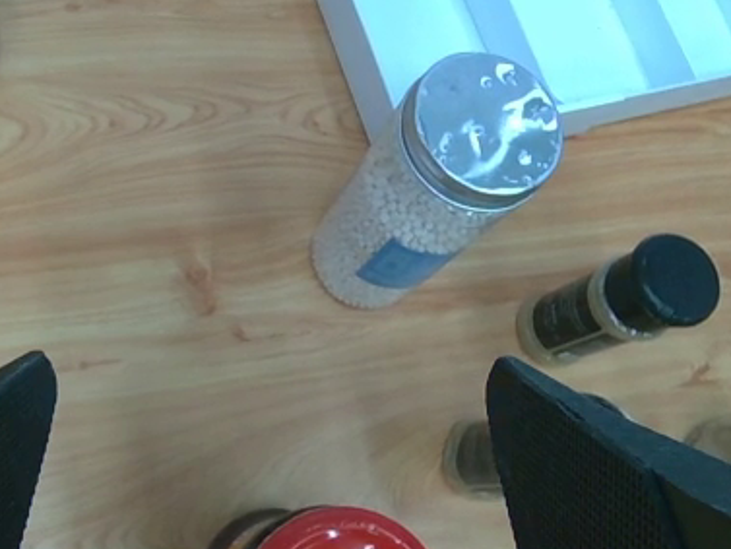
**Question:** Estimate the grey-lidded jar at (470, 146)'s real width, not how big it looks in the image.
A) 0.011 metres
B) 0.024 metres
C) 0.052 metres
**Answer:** C) 0.052 metres

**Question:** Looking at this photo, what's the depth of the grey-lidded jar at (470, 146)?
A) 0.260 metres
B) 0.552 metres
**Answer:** A) 0.260 metres

